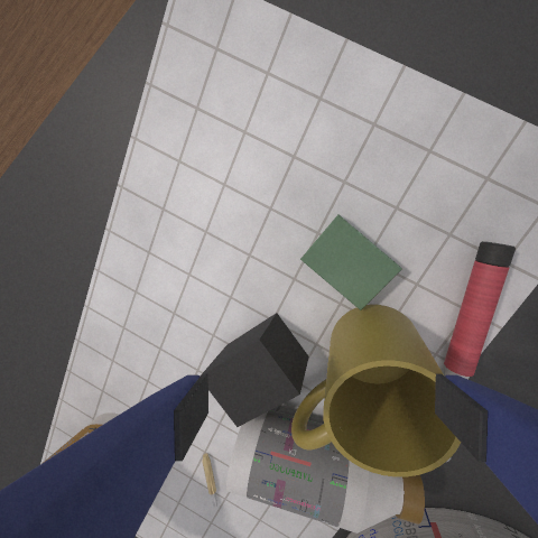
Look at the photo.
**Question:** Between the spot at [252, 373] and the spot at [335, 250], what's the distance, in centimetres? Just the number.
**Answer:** 9.8

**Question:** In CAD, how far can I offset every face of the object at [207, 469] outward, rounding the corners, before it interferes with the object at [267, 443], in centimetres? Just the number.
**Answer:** 4.9

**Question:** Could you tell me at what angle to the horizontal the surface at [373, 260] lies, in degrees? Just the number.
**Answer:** 0

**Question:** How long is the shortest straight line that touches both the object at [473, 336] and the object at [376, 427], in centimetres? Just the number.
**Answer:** 1.5

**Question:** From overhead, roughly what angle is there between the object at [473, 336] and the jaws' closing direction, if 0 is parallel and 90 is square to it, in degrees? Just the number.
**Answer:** 82

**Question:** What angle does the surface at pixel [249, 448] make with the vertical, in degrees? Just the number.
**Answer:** 43

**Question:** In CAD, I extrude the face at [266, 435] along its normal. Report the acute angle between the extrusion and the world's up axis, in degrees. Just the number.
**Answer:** 68

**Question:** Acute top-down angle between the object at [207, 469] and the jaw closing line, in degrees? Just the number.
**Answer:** 84

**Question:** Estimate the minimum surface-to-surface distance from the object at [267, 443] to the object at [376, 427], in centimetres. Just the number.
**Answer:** 1.3

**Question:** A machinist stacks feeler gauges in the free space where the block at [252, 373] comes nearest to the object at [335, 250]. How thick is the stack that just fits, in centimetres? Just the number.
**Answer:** 4.9

